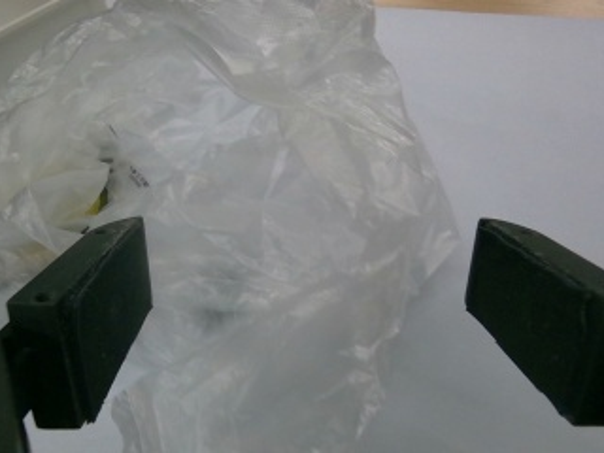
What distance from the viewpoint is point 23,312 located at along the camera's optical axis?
61 millimetres

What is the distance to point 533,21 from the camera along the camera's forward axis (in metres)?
0.337

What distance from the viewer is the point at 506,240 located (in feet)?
0.288

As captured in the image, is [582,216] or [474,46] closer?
[582,216]

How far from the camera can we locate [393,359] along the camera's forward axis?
16.8 cm

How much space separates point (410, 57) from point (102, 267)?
31.2cm

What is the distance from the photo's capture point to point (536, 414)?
147 mm

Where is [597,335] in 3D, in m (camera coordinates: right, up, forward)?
(0.047, -0.017, 0.067)

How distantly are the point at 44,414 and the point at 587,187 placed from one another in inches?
9.60

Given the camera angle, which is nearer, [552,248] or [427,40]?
[552,248]

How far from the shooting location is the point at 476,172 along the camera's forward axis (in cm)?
23.1

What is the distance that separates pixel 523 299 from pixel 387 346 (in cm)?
9.5

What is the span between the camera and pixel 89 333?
0.068 metres

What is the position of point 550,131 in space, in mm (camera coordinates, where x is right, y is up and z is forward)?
(146, 56, 245)

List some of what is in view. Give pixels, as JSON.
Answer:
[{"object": "bag", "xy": [265, 216]}]

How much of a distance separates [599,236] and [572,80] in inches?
5.42

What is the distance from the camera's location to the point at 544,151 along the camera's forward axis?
0.768 ft
